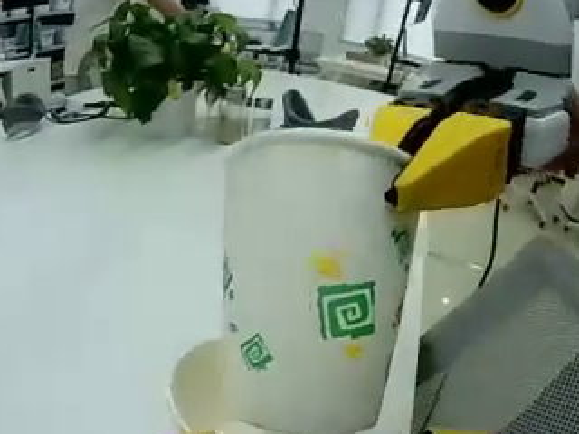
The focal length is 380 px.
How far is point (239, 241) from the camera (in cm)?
11.0
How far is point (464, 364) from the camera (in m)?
0.340
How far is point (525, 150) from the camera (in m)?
0.125
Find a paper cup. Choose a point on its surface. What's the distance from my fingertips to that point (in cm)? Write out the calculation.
Where the fingertips would meet: at (312, 403), depth ≈ 12.4 cm
Paper cup: at (317, 257), depth ≈ 10.1 cm
Ahead = object depth - fingertip depth = 10.1 - 12.4 = -2.3 cm
Right of the fingertips ≈ 0.2 cm
Down from the fingertips ≈ -5.0 cm
Total distance = sqrt(ahead^2 + right^2 + down^2) = sqrt((-2.3)^2 + 0.2^2 + (-5.0)^2) = 5.5 cm
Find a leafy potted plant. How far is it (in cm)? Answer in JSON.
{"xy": [156, 62], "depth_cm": 59.4}
